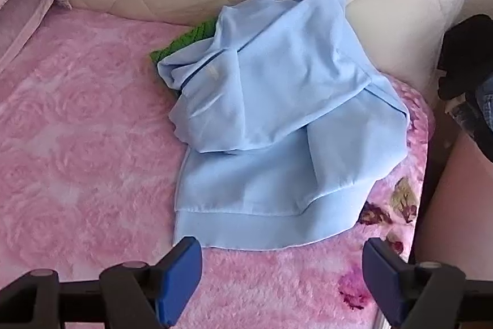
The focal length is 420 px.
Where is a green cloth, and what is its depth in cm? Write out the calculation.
Location: (204, 31)
Edges: (150, 58), (215, 25)
Span in the image = sqrt((215 - 150)^2 + (58 - 25)^2) = 73 px
Real span: about 13.4 cm
Distance from the camera = focal length * real span / span in the image = 420 * 13.4 / 73 = 77.1 cm
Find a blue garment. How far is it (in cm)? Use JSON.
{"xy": [289, 123], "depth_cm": 64.6}
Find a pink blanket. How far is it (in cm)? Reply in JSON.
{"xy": [62, 167], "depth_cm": 64.2}
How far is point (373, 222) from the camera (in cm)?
58.8
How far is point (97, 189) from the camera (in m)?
0.621
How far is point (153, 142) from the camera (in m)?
0.682
